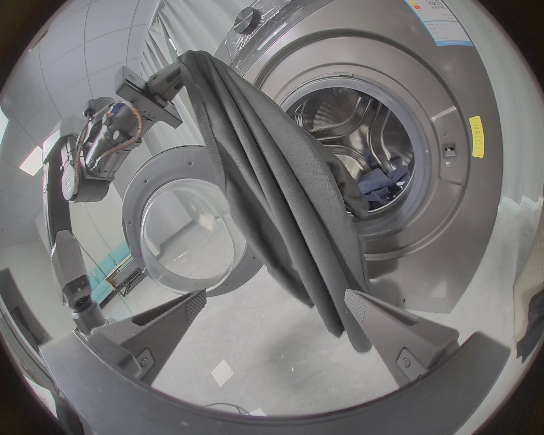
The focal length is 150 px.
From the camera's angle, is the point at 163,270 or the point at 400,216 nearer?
the point at 400,216

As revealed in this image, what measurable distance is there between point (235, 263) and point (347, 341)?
1.243 ft

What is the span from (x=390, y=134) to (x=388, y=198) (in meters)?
0.205

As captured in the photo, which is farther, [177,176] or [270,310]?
[270,310]

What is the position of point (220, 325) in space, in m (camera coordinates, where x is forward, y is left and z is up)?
(0.517, 0.219, -0.457)

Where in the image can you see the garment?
[283,187]

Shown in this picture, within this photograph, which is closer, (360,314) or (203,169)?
(360,314)

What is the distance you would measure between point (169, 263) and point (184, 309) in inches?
15.57

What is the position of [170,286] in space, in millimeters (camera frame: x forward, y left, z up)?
(340, 285, -194)

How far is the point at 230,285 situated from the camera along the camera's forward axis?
419mm

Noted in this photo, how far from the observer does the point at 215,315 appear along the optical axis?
0.576 metres

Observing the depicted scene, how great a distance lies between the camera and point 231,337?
444mm

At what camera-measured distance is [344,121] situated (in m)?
0.403

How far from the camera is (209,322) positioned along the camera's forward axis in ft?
1.804

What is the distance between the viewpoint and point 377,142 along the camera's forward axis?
0.364m

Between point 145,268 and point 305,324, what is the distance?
50.0 cm

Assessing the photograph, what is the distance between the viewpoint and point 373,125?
1.121 ft

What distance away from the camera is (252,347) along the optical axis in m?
0.380
